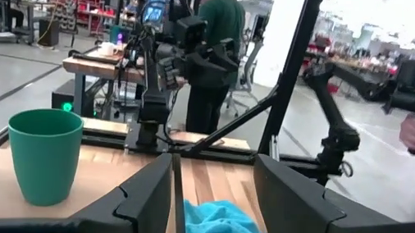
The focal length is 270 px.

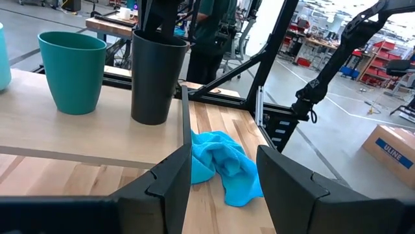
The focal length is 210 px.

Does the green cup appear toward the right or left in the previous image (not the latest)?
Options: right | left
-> left
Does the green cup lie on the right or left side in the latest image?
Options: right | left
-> left
